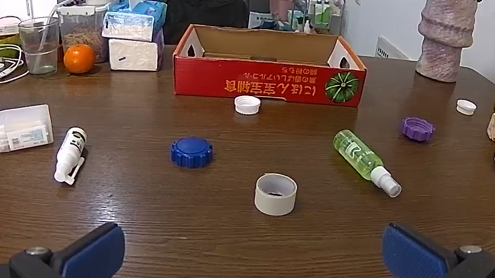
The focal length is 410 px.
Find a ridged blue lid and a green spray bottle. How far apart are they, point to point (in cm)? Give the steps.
Ridged blue lid: at (192, 151), depth ≈ 50.2 cm
Green spray bottle: at (363, 160), depth ≈ 50.2 cm
Offset in the image plane ≈ 21.6 cm
Depth offset = 50.2 − 50.2 = 0.0 cm
Distance = √(offset in the image plane² + depth offset²) = √(21.6² + 0.0²) = 21.6 cm
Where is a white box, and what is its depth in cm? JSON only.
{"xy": [22, 128], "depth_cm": 47.9}
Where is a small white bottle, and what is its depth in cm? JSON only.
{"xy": [70, 155], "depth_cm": 45.5}
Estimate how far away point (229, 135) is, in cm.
58.0
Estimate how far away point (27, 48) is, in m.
0.692
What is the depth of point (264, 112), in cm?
65.8
